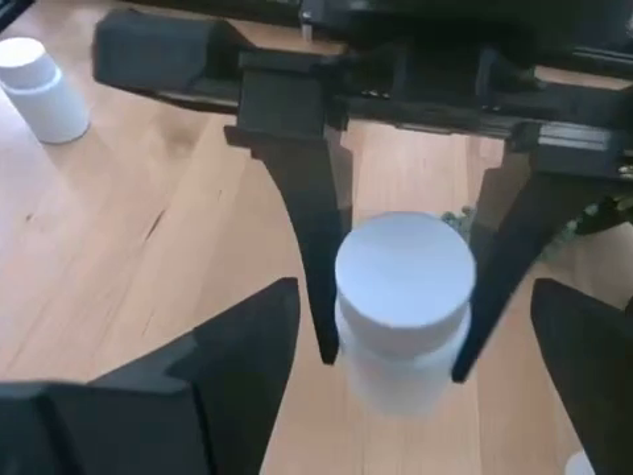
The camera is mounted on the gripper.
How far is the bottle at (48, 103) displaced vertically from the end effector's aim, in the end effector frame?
up 3.8 cm
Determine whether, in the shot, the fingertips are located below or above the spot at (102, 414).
above
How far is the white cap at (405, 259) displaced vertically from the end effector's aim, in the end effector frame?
up 1.0 cm
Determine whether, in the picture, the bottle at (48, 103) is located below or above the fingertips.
above
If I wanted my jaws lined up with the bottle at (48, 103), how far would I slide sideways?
left 25.6 cm
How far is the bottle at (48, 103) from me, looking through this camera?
32.1 cm
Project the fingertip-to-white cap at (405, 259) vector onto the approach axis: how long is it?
1.0 cm
